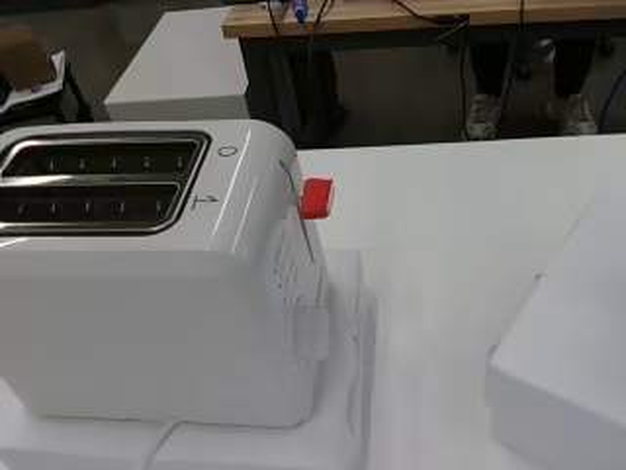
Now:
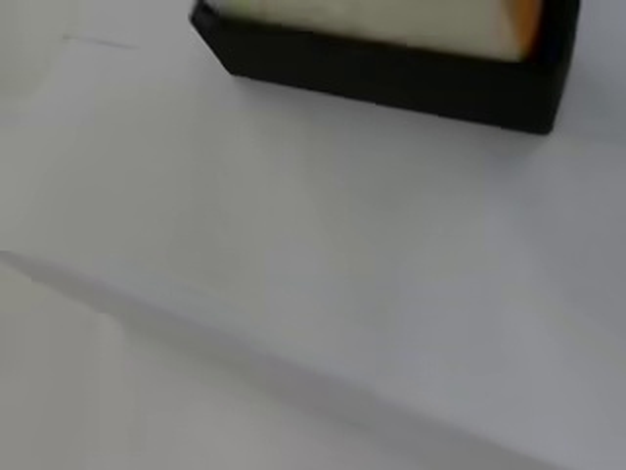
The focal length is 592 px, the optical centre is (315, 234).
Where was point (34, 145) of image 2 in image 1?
[532, 326]
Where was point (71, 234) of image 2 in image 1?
[572, 382]
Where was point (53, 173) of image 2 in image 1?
[550, 345]
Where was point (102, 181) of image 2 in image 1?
[586, 357]
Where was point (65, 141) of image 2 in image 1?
[554, 329]
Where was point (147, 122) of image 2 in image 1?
[608, 330]
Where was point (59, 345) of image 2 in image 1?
[449, 449]
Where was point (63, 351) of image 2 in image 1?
[452, 454]
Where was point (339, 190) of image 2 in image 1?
out of view
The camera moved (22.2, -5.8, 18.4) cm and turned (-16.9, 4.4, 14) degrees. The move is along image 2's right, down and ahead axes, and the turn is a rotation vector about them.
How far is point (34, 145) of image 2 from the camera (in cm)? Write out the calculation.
In image 1: (532, 326)
Lens distortion: small
Without the rotation = (532, 326) rotated by (16.9, -4.4, -14) degrees = (478, 102)
Disparity in x = 478 - 34 = 444 px
Pixels from centre = 478 - 315 = 163 px
Depth = (focal length * move right - pixels from centre * move ahead) / disparity = (592 * 22.2 - 163 * 18.4) / 444 = (13142.4 - 2999.2) / 444 = 10143.2 / 444 = 22.8 cm
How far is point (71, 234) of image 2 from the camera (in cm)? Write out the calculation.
In image 1: (572, 382)
Lens distortion: small
Without the rotation = (572, 382) rotated by (16.9, -4.4, -14) degrees = (522, 146)
Disparity in x = 522 - 71 = 451 px
Pixels from centre = 522 - 315 = 207 px
Depth = (focal length * move right - pixels from centre * move ahead) / disparity = (592 * 22.2 - 207 * 18.4) / 451 = (13142.4 - 3808.8) / 451 = 9333.6 / 451 = 20.7 cm
